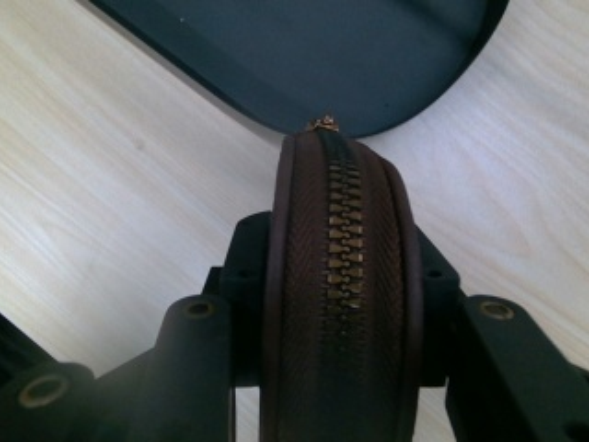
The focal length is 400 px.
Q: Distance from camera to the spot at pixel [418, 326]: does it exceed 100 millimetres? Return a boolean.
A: false
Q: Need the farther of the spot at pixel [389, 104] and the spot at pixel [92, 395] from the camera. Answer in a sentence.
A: Of the spot at pixel [389, 104] and the spot at pixel [92, 395], the camera is farther from the spot at pixel [389, 104].
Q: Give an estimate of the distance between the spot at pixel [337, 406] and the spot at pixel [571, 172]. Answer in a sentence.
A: Between the spot at pixel [337, 406] and the spot at pixel [571, 172], the distance is 196 millimetres.
